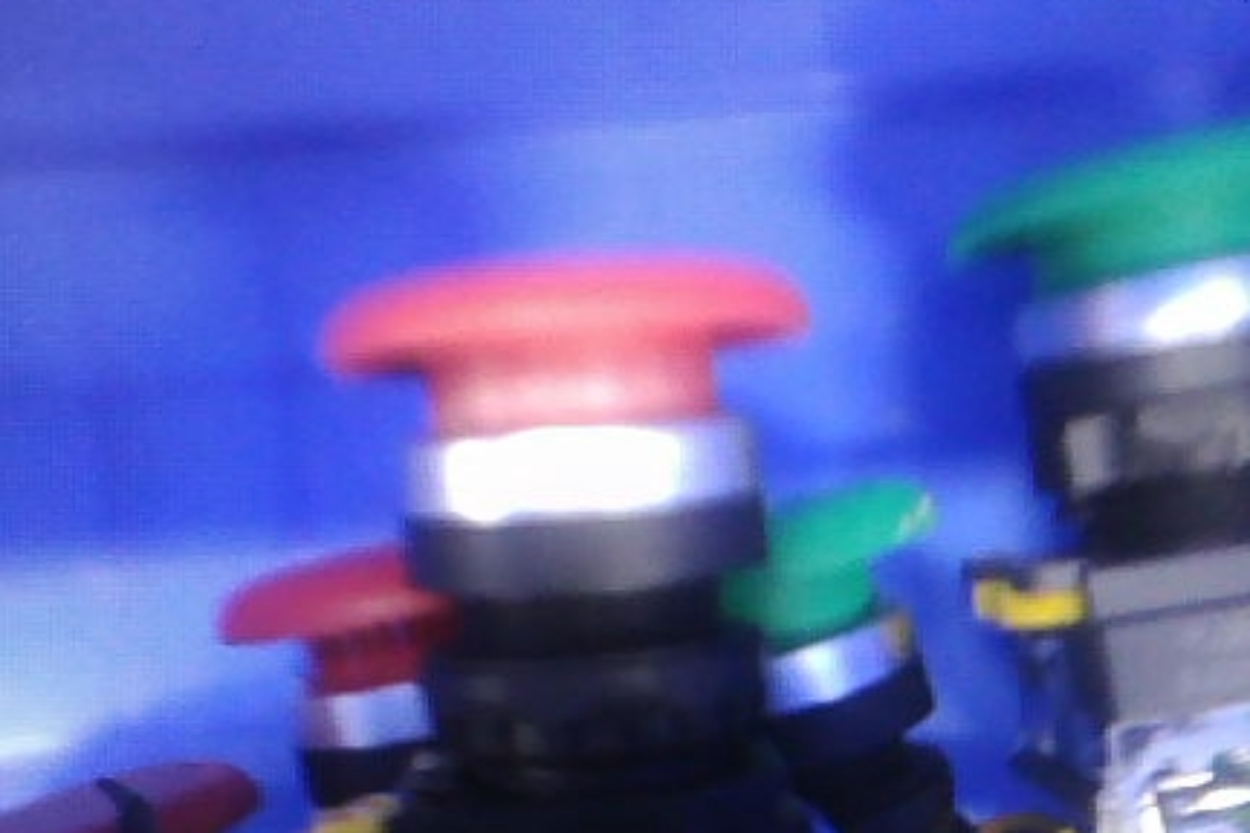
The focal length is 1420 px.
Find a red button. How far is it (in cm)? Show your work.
Position in the image: (603, 339)
Edge pixels: (331, 361), (804, 324)
Size in the image = √((804 − 331)² + (361 − 324)²) = 474 px
True size ≈ 3.6 cm
Depth = focal length × true size / size in the image = 1420 × 3.6 / 474 = 10.8 cm
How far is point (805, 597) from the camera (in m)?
0.132
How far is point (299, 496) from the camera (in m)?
0.163
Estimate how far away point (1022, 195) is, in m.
0.141
